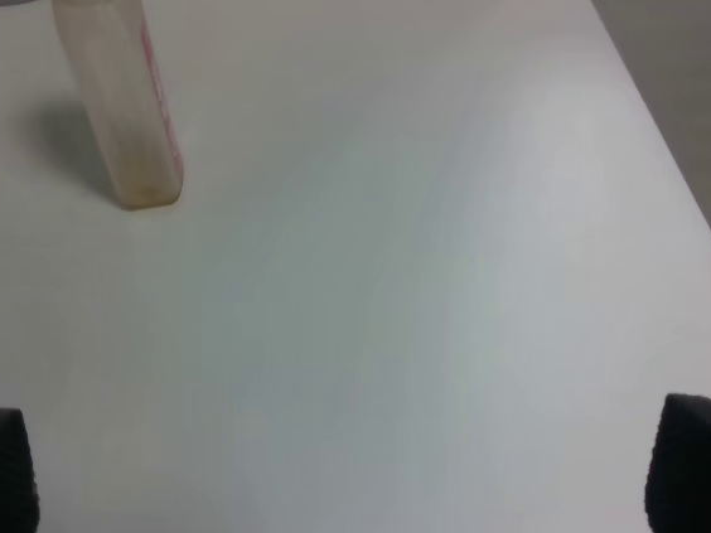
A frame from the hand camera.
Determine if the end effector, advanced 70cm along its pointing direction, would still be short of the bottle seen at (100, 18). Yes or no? no
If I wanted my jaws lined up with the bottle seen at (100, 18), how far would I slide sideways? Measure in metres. left: 0.107m
